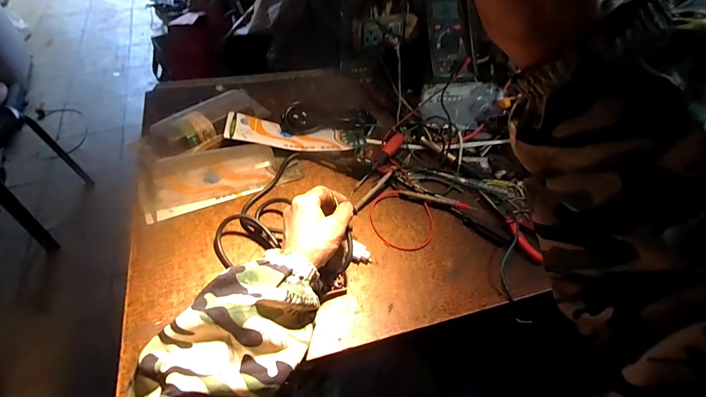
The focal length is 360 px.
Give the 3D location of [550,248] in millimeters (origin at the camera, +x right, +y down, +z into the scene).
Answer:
(163, 41, 293)

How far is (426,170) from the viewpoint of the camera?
649 mm

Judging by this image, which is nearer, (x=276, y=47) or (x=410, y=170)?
(x=410, y=170)

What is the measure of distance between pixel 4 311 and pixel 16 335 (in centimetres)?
10.4

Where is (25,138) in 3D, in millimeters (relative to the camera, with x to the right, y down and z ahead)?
(-1552, -285, 1693)

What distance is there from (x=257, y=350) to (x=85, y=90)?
2439 millimetres

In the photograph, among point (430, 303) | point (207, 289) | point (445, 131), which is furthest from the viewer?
point (445, 131)

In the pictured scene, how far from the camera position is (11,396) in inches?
41.60

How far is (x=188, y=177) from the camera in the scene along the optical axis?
0.573 meters

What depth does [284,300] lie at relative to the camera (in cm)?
36.9

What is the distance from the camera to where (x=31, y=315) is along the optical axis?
117.5 cm

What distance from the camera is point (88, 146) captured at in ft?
5.897

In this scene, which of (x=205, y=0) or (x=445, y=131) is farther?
(x=205, y=0)

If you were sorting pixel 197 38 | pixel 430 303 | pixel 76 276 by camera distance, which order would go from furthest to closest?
pixel 197 38 → pixel 76 276 → pixel 430 303

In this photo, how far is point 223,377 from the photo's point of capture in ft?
1.094

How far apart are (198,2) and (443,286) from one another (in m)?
2.252

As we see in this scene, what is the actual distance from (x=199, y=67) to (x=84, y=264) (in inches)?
39.56

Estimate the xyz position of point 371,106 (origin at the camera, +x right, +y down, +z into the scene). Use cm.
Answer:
(4.0, -19.6, 76.3)

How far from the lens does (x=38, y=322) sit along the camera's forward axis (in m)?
1.169

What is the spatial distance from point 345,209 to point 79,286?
51.72 inches

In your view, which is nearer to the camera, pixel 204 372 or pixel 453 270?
pixel 204 372

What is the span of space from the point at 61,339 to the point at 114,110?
130.6 centimetres

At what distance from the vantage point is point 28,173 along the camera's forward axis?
1.627 metres
